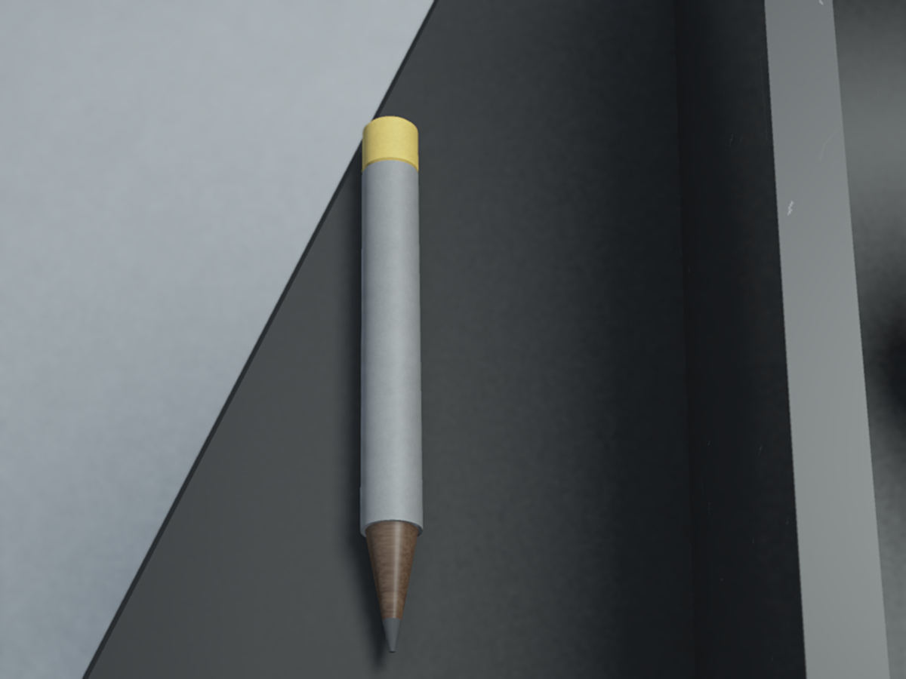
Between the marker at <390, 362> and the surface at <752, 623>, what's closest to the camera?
Looking at the marker at <390, 362> and the surface at <752, 623>, the camera sits closer to the surface at <752, 623>.
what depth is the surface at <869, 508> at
From the viewpoint of this photo, the surface at <869, 508> is 30.5 cm away.
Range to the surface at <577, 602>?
By my estimate, the surface at <577, 602> is 42.1 cm from the camera.
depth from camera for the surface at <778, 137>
Looking through the camera, the surface at <778, 137> is about 34.0 cm away.
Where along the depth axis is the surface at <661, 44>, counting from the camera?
The z-distance from the camera to the surface at <661, 44> is 49.9 cm.
